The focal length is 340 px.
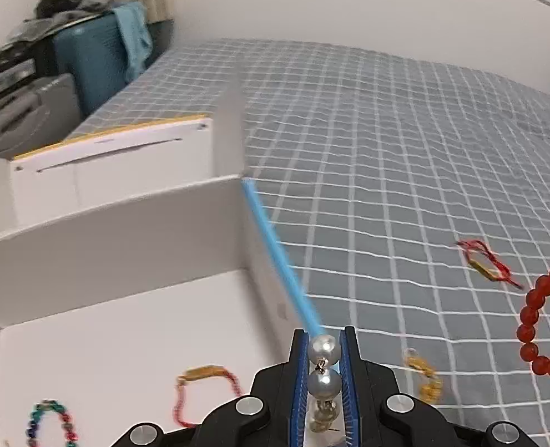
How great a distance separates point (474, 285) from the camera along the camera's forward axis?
347mm

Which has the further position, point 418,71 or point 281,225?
point 418,71

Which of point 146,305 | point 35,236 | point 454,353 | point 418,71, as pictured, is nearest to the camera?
point 35,236

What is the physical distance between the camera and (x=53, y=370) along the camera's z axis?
268mm

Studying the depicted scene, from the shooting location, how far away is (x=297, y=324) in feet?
0.684

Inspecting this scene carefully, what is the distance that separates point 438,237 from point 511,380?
0.215 metres

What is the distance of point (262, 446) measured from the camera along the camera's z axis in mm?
63

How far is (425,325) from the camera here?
1.017ft

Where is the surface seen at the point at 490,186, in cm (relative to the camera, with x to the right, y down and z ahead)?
(39.0, -7.8, 53.5)

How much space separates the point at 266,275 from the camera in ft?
0.901

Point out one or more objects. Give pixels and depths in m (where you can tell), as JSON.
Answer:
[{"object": "multicoloured bead bracelet", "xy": [50, 434]}, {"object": "red cord bracelet", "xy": [200, 390]}, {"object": "pearl earring", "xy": [325, 367], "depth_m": 0.107}, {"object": "white open box", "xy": [114, 257], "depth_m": 0.302}]

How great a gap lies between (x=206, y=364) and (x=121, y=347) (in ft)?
0.295

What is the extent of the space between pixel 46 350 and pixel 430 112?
0.911 m

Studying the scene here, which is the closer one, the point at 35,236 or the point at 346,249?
the point at 35,236

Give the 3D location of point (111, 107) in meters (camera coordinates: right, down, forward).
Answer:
(-0.438, -0.313, 0.795)

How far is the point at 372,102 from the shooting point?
0.803m

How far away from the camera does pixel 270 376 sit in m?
0.090

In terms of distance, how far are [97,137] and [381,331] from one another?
1.530 feet
